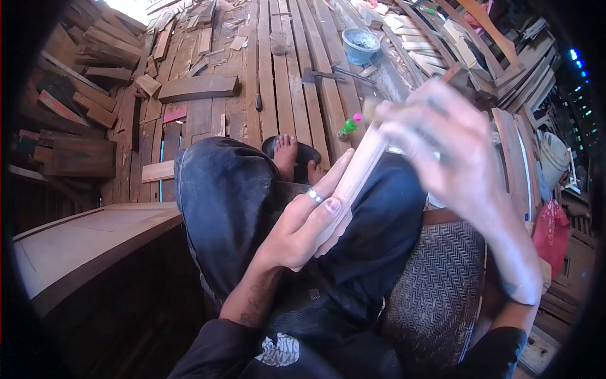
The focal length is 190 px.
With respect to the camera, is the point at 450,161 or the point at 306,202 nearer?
the point at 450,161

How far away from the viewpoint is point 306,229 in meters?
0.198

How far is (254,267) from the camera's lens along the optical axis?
9.81 inches

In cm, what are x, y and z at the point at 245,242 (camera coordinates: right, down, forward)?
(-9.7, 8.7, 28.7)

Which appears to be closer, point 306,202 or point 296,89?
point 306,202

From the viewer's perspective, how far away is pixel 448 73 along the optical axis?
0.881 meters

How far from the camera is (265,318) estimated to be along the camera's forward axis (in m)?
0.301

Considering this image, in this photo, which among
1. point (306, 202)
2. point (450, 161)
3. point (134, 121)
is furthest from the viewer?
point (134, 121)

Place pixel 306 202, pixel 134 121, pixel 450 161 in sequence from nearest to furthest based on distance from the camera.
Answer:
1. pixel 450 161
2. pixel 306 202
3. pixel 134 121

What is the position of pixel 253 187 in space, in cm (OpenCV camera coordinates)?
(-8.2, -0.1, 28.5)

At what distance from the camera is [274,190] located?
297mm

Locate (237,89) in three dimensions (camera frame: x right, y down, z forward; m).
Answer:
(-0.444, -0.622, 1.059)

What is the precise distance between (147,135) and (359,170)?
4.599 feet

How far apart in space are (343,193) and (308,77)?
99.9 centimetres

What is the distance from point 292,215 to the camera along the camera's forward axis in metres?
0.212

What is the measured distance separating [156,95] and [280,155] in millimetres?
1122

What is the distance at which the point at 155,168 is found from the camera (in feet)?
3.026

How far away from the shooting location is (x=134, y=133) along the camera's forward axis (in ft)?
2.965

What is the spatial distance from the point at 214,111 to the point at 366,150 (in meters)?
1.145

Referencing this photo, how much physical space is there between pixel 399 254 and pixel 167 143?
1.312 meters

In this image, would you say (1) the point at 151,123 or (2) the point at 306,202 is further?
(1) the point at 151,123

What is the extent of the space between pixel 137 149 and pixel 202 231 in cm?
122.9

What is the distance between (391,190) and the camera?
0.314 m
